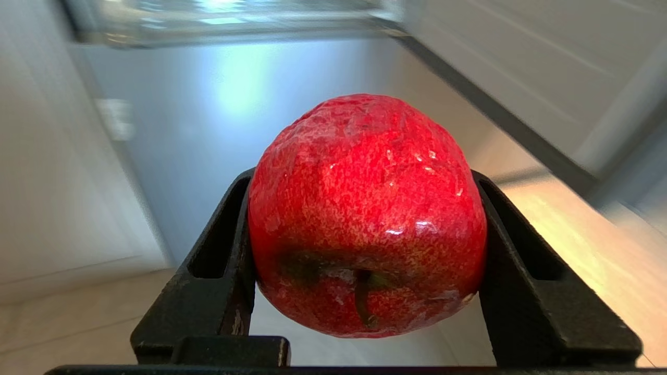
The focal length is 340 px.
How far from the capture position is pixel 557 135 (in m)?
0.390

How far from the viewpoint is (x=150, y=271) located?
1126 millimetres

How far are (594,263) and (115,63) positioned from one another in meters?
1.610

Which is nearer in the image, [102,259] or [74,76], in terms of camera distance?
[74,76]

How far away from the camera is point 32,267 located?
954 mm

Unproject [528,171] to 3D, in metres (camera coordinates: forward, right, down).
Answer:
(1.636, 0.910, -0.058)

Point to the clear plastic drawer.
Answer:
[219,21]

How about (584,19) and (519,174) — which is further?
(519,174)

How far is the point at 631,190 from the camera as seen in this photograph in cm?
35.3

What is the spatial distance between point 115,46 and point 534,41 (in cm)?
63.9

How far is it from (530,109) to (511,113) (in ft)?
0.089

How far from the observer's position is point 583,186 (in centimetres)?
36.6

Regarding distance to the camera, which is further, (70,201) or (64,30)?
(70,201)

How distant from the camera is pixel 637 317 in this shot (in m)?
1.153

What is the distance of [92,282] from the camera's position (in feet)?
3.502

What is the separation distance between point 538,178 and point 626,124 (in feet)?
4.787

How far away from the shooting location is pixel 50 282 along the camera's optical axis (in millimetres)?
1012

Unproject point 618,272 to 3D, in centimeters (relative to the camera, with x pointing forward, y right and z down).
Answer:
(127.4, 104.5, 33.1)
